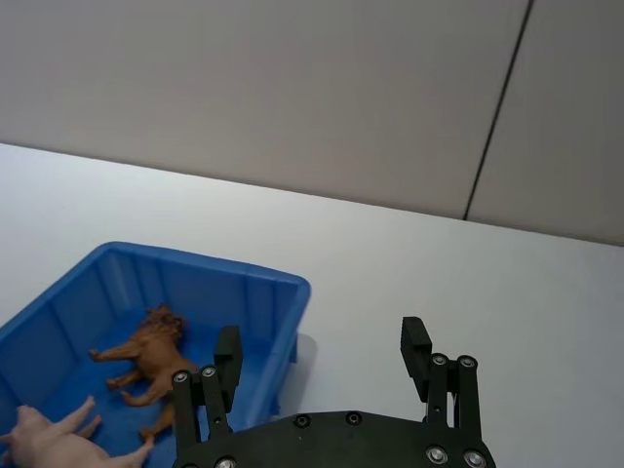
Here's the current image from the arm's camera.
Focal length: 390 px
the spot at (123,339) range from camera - 12.4 inches
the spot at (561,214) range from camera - 18.4 inches
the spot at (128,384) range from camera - 11.1 inches
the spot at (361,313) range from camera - 14.1 inches
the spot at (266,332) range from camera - 12.6 inches
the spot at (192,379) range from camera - 5.8 inches
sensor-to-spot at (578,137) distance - 16.2 inches
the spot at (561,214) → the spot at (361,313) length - 11.7 inches
